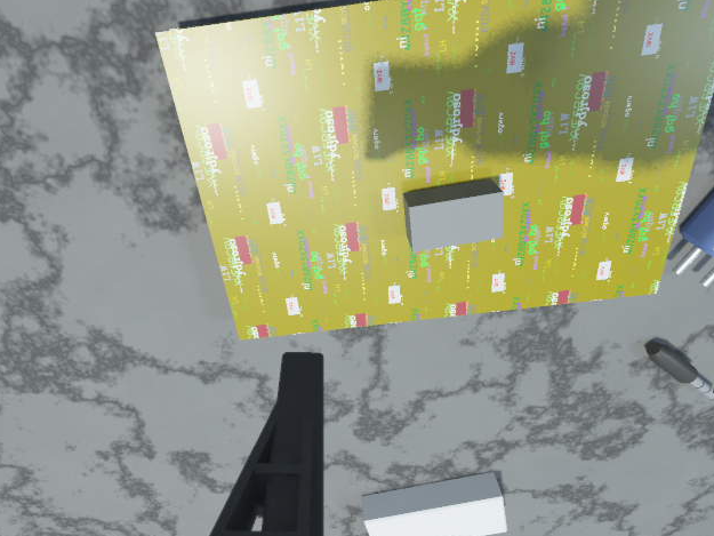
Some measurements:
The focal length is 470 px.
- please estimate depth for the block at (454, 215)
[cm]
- 20.2 cm.
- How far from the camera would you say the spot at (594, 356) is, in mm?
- 299 mm.
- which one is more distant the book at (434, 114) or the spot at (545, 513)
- The spot at (545, 513).
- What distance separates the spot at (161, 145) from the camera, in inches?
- 8.3 in.
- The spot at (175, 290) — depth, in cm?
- 25.1 cm.
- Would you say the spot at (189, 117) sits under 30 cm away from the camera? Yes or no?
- Yes.
